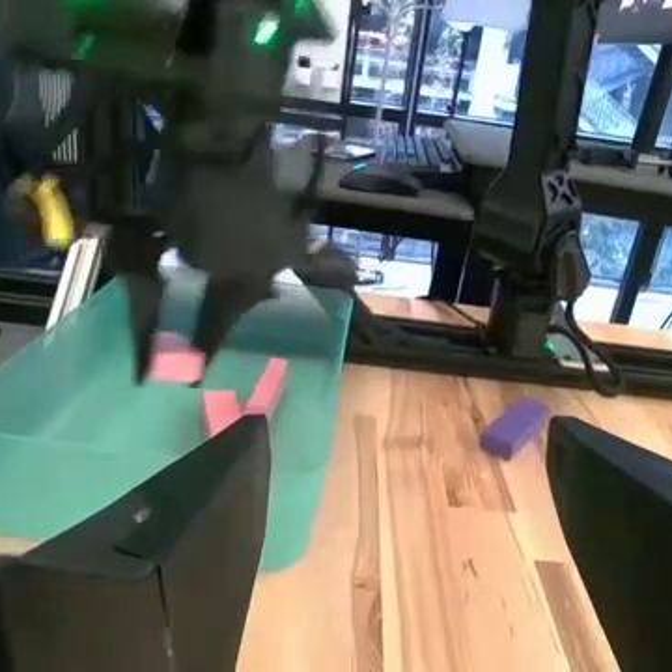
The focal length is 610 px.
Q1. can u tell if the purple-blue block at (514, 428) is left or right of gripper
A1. right

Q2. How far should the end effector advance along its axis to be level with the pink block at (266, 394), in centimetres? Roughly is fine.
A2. 29

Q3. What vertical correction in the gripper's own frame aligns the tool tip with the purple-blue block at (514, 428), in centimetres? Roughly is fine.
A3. down by 17

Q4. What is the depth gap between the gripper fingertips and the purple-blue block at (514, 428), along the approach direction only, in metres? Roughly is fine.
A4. 0.31

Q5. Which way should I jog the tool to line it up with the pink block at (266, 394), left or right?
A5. left

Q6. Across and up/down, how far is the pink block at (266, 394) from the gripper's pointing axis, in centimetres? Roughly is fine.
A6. left by 8, down by 13

